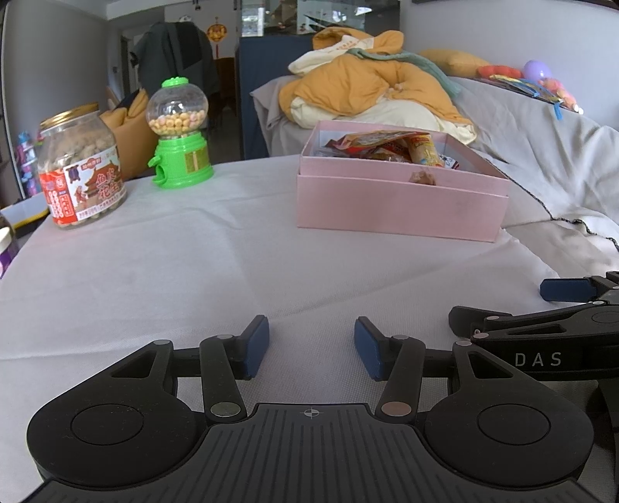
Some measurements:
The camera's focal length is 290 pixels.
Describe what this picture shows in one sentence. A black gripper faces a table covered with a pale cloth, holding a jar, a green candy dispenser and a pink box of packets, with bedding piled up behind.
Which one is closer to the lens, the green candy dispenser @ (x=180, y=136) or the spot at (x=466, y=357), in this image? the spot at (x=466, y=357)
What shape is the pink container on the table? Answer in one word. Rectangular
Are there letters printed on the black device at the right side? Yes, it reads DAS.
